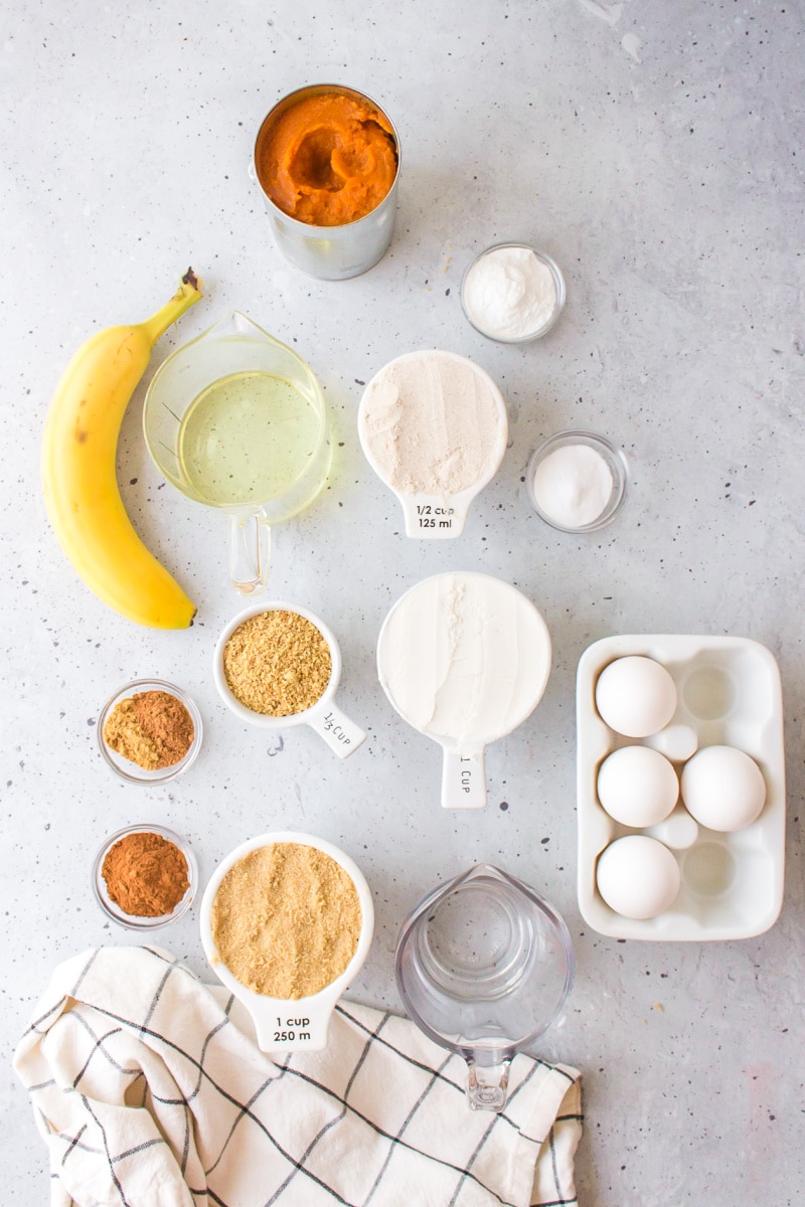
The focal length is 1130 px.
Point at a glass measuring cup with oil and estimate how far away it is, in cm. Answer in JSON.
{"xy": [239, 436], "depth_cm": 62.9}
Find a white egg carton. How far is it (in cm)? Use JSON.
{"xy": [701, 852], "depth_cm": 60.7}
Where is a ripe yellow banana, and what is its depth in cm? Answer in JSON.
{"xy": [96, 470], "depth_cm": 62.7}
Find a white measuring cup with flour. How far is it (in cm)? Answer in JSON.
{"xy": [465, 670], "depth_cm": 58.4}
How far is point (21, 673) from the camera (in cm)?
65.1
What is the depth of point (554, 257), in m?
0.64
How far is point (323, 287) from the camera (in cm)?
64.5
